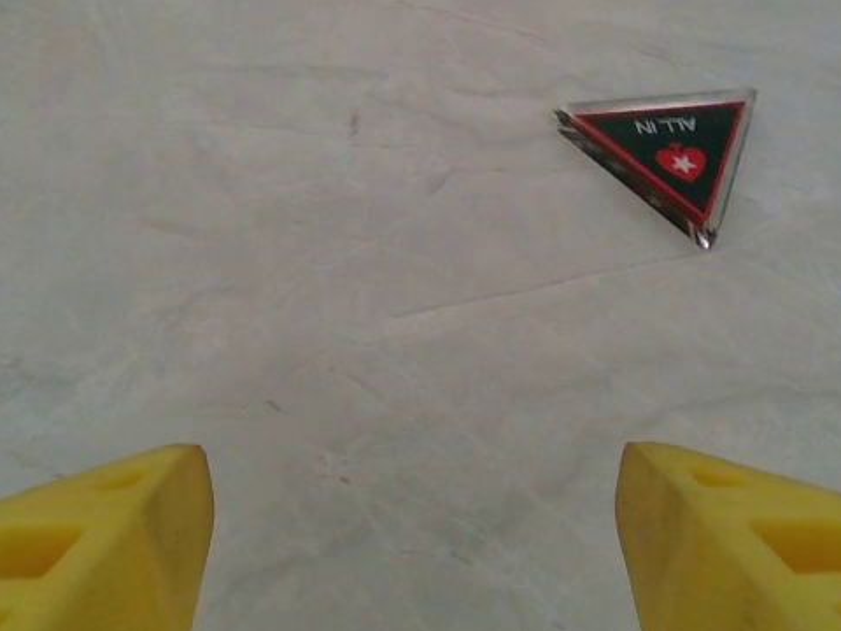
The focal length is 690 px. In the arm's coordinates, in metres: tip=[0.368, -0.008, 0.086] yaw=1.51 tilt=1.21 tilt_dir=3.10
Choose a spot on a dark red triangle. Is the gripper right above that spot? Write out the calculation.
Dark red triangle: at (664, 146)
Spot straight below the gripper: (425, 618)
Gap right in the image ~ 0.080 m
Gap up in the image ~ 0.130 m
Image right, in the arm's axes = (cos(yaw), sin(yaw)) = (cos(1.51), sin(1.51)) = (0.061, 0.998)
Image up, in the arm's axes = (-sin(yaw), cos(yaw)) = (-0.998, 0.061)
Move = gap right * image right + gap up * image up = 0.080 * (0.061, 0.998) + 0.130 * (-0.998, 0.061) = (-0.125, 0.088) m
Target = tip + move = (0.368, -0.008) + (-0.125, 0.088) = (0.243, 0.080) m
Distance to move = sqrt((-0.125)**2 + 0.088**2) = 0.153 m
Lined up (within 0.02 m)? 0.153 >= 0.02, so no
